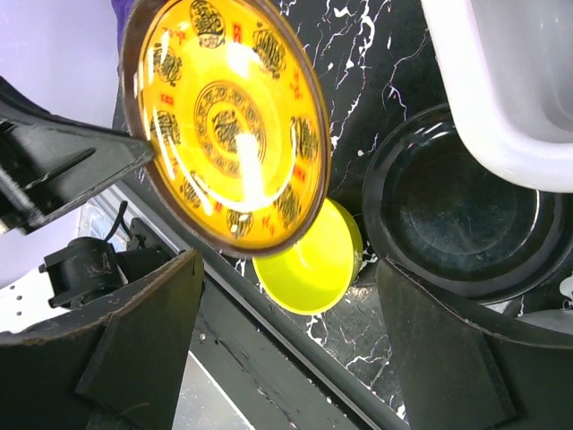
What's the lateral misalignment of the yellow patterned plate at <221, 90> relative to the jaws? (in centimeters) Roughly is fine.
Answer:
Left: 3 cm.
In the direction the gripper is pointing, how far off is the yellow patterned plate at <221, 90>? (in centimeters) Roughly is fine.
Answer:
9 cm.
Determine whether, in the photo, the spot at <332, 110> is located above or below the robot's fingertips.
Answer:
Above.
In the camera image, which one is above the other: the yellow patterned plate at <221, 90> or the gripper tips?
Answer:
The yellow patterned plate at <221, 90>.
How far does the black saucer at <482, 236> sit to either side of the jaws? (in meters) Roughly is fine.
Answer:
Right: 0.15 m.
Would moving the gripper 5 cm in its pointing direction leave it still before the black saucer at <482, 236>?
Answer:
Yes.
